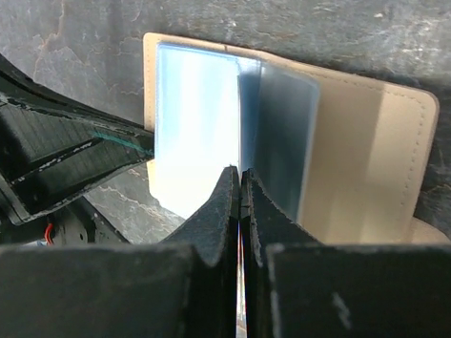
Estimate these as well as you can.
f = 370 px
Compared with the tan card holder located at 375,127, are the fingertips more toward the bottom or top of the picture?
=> Bottom.
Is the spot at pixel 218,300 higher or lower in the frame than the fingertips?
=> Lower.
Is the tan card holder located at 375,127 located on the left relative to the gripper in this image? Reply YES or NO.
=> NO.
